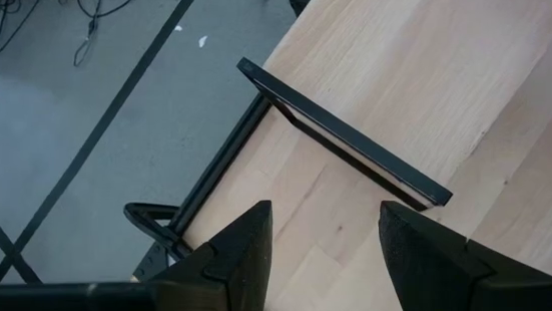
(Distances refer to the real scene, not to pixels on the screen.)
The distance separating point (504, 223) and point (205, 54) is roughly 4.7 feet.
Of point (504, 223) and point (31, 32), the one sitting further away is point (31, 32).
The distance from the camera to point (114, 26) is 5.9 feet.
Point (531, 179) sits 1.1 feet from the camera.
